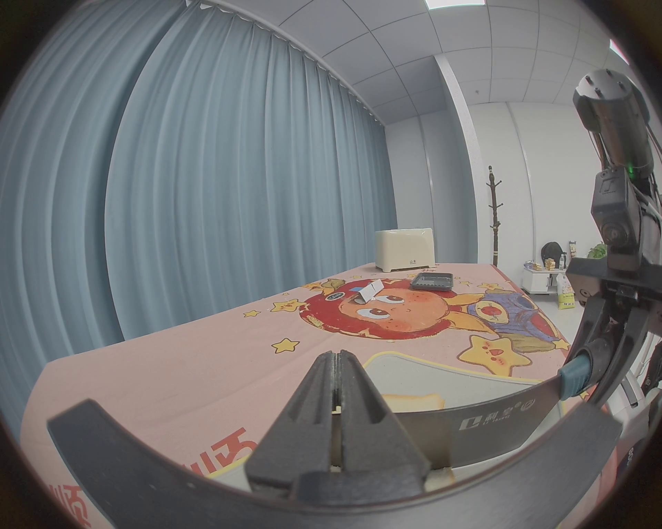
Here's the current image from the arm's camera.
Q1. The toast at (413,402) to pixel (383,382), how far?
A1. about 42 millimeters

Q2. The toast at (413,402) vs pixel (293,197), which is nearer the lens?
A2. the toast at (413,402)

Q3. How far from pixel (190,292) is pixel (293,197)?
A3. about 841 millimeters

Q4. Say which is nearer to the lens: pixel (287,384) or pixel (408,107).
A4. pixel (287,384)

